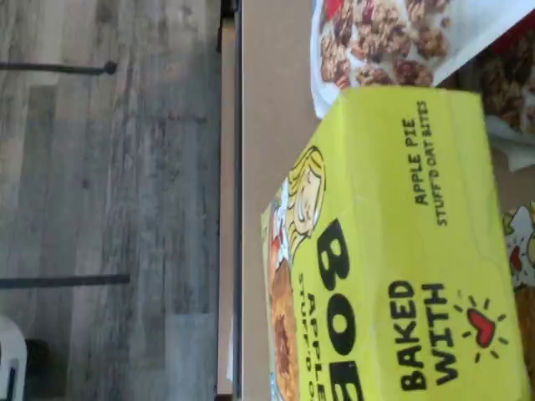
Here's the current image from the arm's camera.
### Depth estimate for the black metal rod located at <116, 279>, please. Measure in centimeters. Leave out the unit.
98.7

